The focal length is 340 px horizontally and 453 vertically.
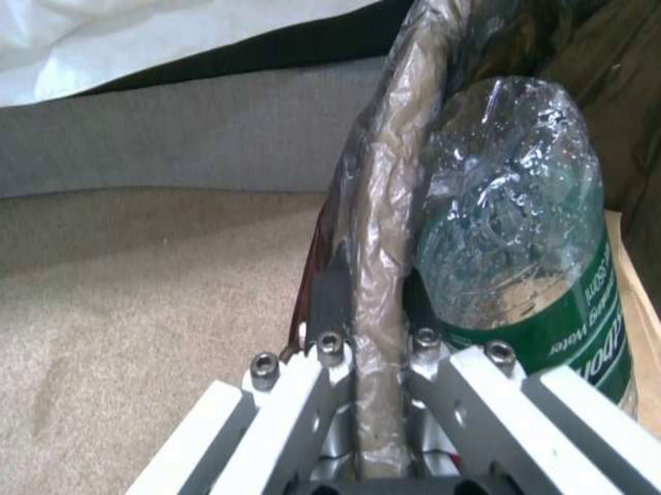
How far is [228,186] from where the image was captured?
0.542 m

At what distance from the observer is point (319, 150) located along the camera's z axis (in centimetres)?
49.3

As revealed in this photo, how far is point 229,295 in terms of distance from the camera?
18.64 inches

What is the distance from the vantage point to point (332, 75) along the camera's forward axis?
0.420m

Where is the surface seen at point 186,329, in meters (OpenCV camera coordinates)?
(-0.191, 0.079, 0.450)

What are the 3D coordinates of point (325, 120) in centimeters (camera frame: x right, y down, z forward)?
(-0.5, -13.5, 46.1)

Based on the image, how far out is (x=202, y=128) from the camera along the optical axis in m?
0.471

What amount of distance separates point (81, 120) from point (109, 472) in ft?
1.150

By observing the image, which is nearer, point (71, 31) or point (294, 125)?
point (71, 31)

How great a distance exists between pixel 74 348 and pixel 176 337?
129mm

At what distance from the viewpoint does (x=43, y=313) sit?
44.7 centimetres

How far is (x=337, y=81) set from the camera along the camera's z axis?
425mm

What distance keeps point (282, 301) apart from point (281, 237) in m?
0.083

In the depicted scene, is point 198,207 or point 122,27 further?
point 198,207

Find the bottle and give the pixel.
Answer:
(509, 260)

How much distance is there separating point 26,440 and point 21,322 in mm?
124

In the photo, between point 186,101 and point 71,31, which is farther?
point 186,101

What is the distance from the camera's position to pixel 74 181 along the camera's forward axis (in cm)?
52.8
